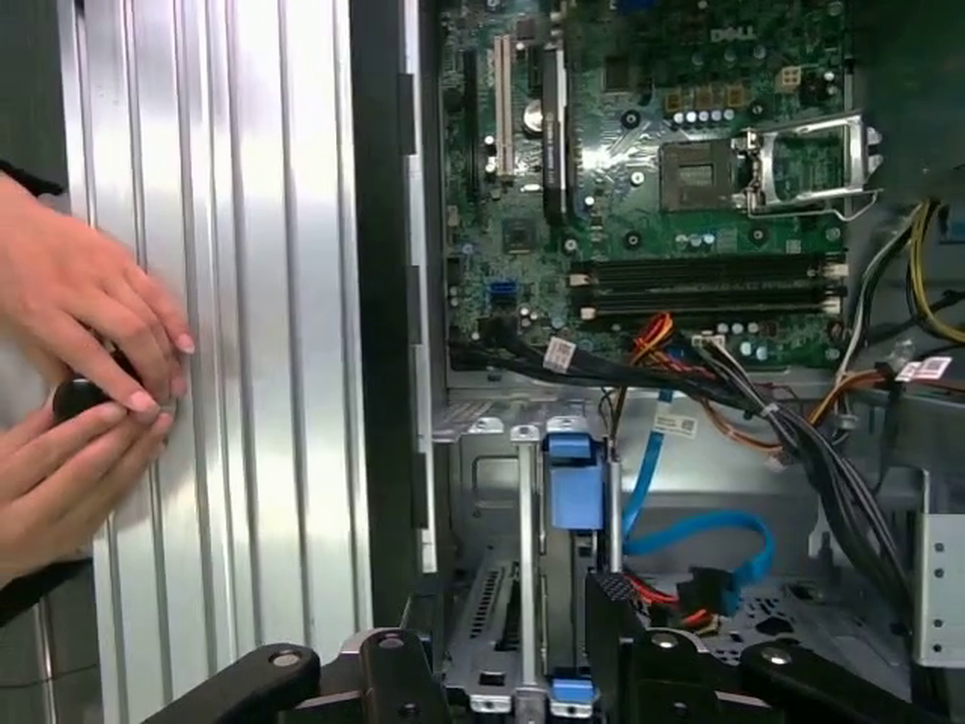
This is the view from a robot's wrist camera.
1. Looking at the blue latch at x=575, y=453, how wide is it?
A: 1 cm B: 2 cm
B
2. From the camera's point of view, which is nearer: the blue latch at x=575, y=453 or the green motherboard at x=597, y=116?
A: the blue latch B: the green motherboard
A
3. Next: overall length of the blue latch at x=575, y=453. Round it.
4 cm
